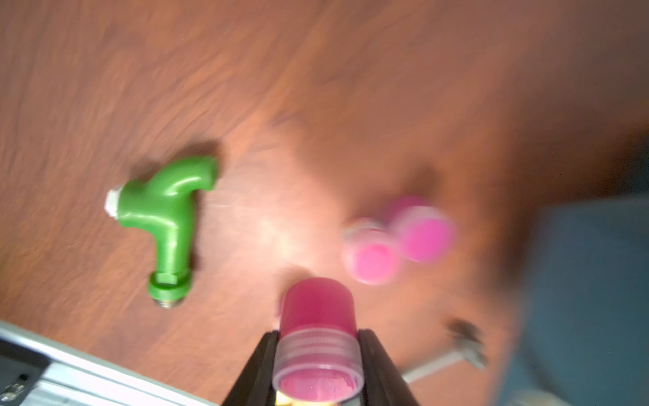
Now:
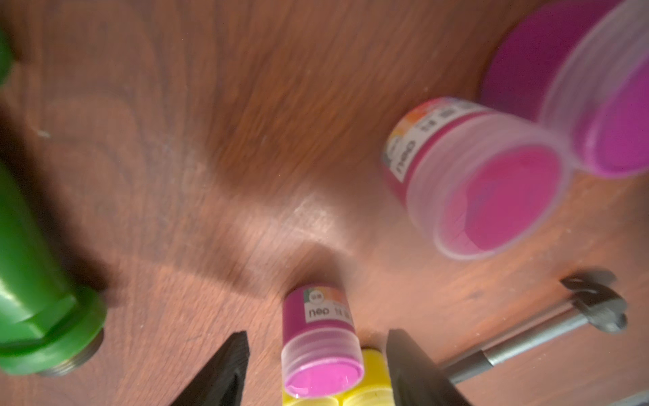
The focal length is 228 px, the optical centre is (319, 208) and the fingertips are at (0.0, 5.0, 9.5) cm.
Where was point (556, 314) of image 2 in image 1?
[443, 349]
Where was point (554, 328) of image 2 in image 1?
[441, 359]
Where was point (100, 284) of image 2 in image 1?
[193, 267]
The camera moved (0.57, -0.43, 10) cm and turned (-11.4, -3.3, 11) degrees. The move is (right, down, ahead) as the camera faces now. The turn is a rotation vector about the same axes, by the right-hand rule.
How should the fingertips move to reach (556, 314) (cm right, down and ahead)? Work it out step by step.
Match in image 1: (443, 349)
Lens distortion: small
With the camera's turn undone = (443, 349) rotated by (11.4, 3.3, -11) degrees = (468, 271)
Parallax in x = 468 − 556 = -88 px
Pixels from centre = 468 − 319 = 149 px
Depth = (focal length × move right − pixels from centre × move ahead) ÷ parallax = (228 × 0.57 − 149 × 10) ÷ (-88) = (129.96 − 1490) ÷ (-88) = -1360.04 ÷ (-88) = 15.5 cm
Right of the camera ≈ 16.2 cm
Down from the camera ≈ 6.7 cm
Offset = (right, down, depth) − fingertips = (16.2, 6.7, 15.5) − (0.0, 5.0, 9.5) = (16.2, 1.7, 6.0) cm
Between the fingers? no
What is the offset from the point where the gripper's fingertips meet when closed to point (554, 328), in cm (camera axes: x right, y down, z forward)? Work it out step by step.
Match in image 1: (441, 359)
Lens distortion: small
With the camera's turn undone = (441, 359) rotated by (11.4, 3.3, -11) degrees = (467, 280)
Parallax in x = 467 − 554 = -87 px
Pixels from centre = 467 − 319 = 148 px
Depth = (focal length × move right − pixels from centre × move ahead) ÷ parallax = (228 × 0.57 − 148 × 10) ÷ (-87) = (129.96 − 1480) ÷ (-87) = -1350.04 ÷ (-87) = 15.5 cm
Right of the camera ≈ 16.1 cm
Down from the camera ≈ 7.6 cm
Offset = (right, down, depth) − fingertips = (16.1, 7.6, 15.5) − (0.0, 5.0, 9.5) = (16.1, 2.6, 6.0) cm
Between the fingers? no
